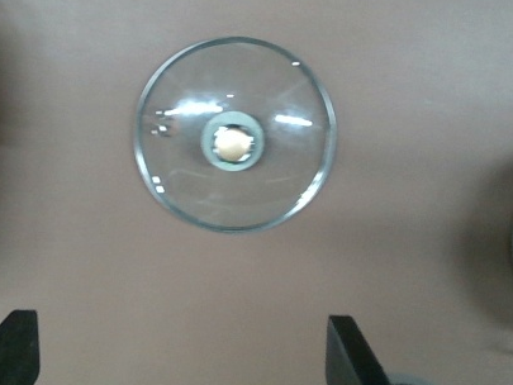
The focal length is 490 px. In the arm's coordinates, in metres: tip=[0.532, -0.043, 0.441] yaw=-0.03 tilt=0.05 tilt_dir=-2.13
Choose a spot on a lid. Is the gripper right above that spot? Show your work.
Lid: at (184, 164)
Going straight down, the gripper lands at: (214, 165)
Error right in the image ≈ -0.037 m
Error up in the image ≈ -0.004 m
Image right, in the arm's axes = (cos(yaw), sin(yaw)) = (cos(-0.03), sin(-0.03)) = (1.000, -0.030)
Image up, in the arm's axes = (-sin(yaw), cos(yaw)) = (0.030, 1.000)
Move = error right · image right + error up · image up = -0.037 · (1.000, -0.030) + (-0.004) · (0.030, 1.000) = (-0.037, -0.003) m
Target = tip + move = (0.532, -0.043) + (-0.037, -0.003) = (0.495, -0.046) m
Length of the move = √((-0.037)² + (-0.003)²) = 0.037 m
Lined up (within 0.02 m)? 0.037 ≥ 0.02, so no
